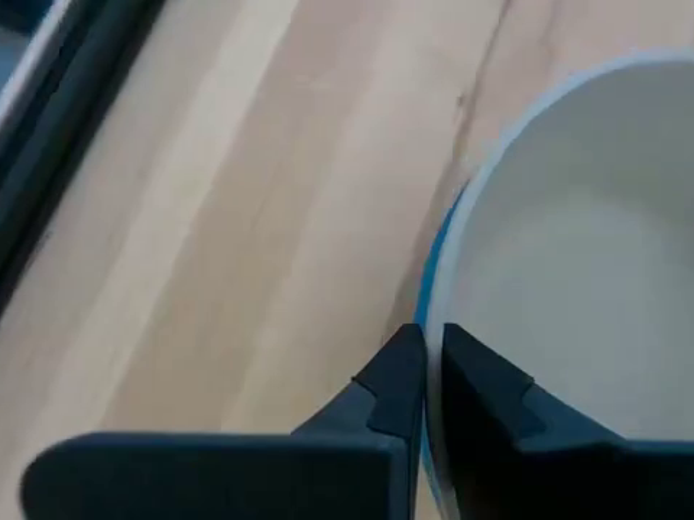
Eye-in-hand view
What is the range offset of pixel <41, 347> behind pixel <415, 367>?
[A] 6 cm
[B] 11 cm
B
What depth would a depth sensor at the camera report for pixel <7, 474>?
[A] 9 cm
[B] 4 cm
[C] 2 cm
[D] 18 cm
D
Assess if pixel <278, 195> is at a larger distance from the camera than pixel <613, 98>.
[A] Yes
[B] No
A
